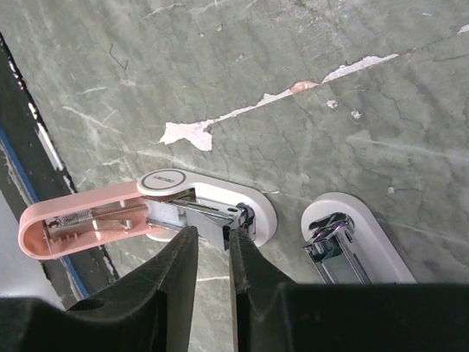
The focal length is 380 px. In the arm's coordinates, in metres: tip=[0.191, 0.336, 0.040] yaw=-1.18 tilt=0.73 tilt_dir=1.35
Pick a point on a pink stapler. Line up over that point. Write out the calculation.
Pink stapler: pixel (176, 198)
Where the gripper would land: (239, 215)
Gap right in the picture ≈ -0.030 m
Gap up in the picture ≈ 0.003 m
Picture right, in the arm's axes = (cos(yaw), sin(yaw)) = (cos(-1.18), sin(-1.18)) = (0.381, -0.925)
Picture up, in the arm's axes = (-sin(yaw), cos(yaw)) = (0.925, 0.381)
Move = gap right × picture right + gap up × picture up = -0.030 × (0.381, -0.925) + 0.003 × (0.925, 0.381) = (-0.009, 0.029) m
Goal = tip + move = (0.191, 0.336) + (-0.009, 0.029) = (0.182, 0.365) m
Length of the move = √((-0.009)² + 0.029²) = 0.030 m
Lined up before moving (within 0.02 m)? 0.030 ≥ 0.02, so no
